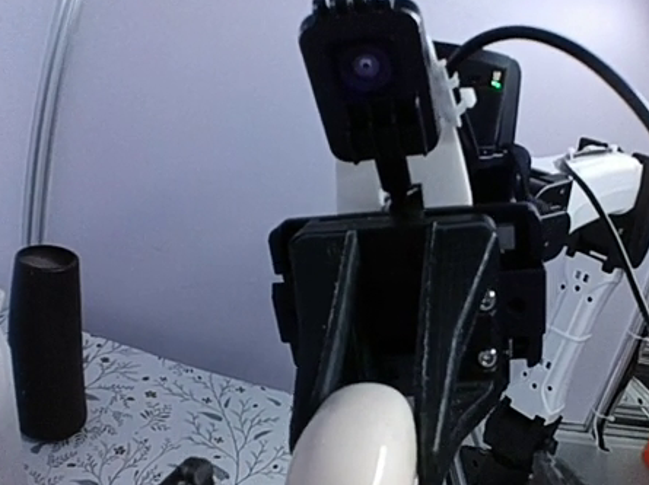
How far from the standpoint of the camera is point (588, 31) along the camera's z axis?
2.029 feet

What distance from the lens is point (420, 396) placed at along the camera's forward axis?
0.109 meters

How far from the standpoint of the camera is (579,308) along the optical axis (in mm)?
474

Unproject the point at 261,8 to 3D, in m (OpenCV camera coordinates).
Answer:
(-0.095, -0.335, 0.658)

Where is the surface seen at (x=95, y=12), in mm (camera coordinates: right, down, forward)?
(-370, -359, 677)

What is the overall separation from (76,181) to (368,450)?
78.9 cm

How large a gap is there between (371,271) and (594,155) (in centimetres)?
36.2

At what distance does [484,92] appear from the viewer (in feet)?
0.730

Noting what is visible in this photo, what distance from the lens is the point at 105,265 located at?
2.530ft

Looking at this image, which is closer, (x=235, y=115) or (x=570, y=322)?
(x=570, y=322)

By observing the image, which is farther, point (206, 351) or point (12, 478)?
point (206, 351)

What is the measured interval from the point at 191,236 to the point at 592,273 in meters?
0.559

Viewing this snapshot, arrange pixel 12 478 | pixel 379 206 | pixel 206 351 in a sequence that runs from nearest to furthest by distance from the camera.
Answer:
pixel 379 206 → pixel 12 478 → pixel 206 351

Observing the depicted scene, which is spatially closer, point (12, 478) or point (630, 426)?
point (12, 478)

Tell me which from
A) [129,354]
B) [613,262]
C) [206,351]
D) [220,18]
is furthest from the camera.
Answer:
[206,351]

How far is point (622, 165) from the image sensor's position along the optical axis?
1.279 feet

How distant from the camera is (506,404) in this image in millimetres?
522

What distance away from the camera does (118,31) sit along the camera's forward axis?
68.2cm

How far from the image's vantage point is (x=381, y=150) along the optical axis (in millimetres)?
154

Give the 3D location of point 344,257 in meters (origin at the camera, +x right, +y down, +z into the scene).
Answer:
(0.006, 0.004, 0.148)

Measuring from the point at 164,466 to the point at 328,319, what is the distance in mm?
482

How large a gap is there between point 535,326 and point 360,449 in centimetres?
11.1

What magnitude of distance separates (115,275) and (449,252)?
0.740 metres
